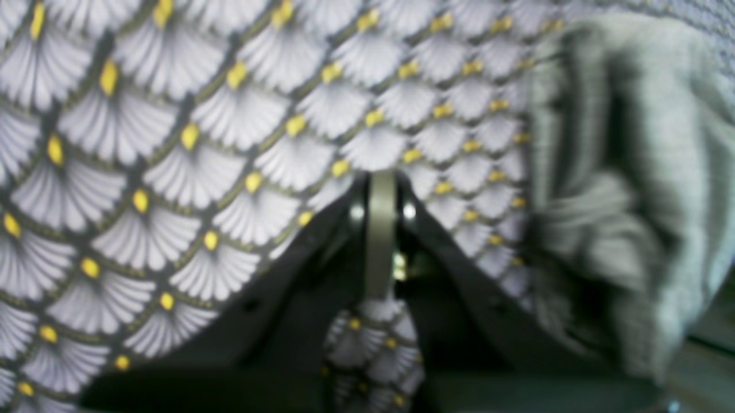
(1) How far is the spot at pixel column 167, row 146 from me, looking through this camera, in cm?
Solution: 11.5 centimeters
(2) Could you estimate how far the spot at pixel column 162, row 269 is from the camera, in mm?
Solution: 121 millimeters
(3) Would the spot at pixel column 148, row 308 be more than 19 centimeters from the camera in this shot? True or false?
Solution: False
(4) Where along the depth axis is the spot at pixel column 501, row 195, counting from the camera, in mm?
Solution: 190 millimeters
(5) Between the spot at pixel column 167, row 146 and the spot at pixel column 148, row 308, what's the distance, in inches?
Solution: 2.5 inches
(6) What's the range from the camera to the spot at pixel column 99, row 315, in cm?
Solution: 11.6 centimeters
